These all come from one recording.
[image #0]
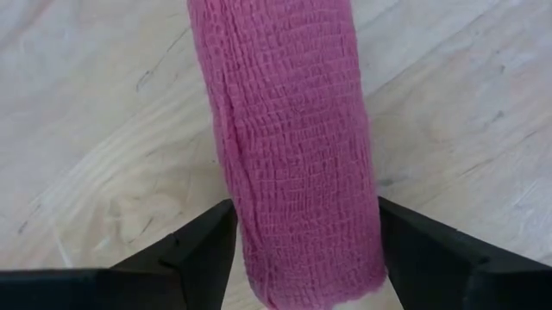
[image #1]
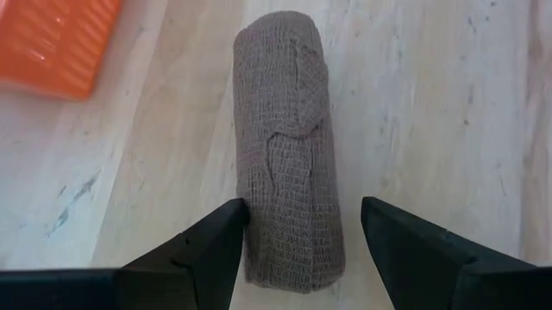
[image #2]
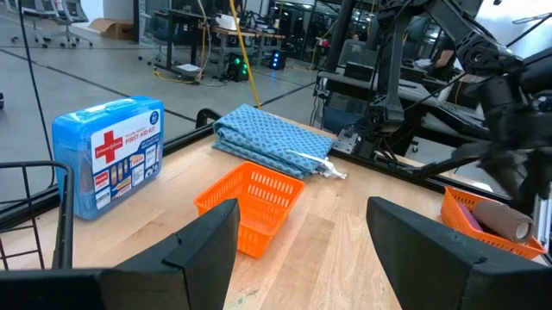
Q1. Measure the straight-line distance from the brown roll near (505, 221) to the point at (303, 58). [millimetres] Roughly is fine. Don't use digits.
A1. Five thousand two hundred eighty-three millimetres

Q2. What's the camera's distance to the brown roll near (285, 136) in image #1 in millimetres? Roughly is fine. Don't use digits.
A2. One hundred six millimetres

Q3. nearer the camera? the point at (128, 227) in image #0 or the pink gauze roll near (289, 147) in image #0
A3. The pink gauze roll near (289, 147) in image #0

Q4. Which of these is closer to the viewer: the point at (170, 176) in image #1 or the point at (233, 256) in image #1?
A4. The point at (233, 256) in image #1

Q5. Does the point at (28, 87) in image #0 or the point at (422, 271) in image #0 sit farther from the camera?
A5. The point at (28, 87) in image #0

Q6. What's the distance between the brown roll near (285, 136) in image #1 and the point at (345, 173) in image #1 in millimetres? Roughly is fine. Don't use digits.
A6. Forty-two millimetres

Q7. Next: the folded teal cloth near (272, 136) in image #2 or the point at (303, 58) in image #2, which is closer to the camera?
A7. The folded teal cloth near (272, 136) in image #2

